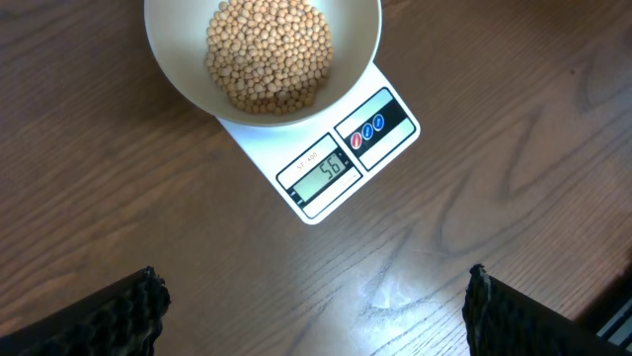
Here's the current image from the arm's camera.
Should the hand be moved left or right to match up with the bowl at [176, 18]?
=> Left
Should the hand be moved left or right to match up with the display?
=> Right
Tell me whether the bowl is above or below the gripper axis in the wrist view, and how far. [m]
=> Up by 0.075m
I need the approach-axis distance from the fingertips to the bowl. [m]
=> 0.207m
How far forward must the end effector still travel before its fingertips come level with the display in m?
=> 0.212m
